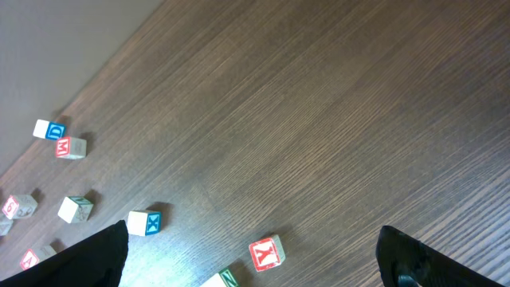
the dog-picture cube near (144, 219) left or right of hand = left
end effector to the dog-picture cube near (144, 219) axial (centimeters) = 19.6
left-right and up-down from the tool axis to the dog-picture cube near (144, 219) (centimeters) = 14.5 to the left / 16.4 down
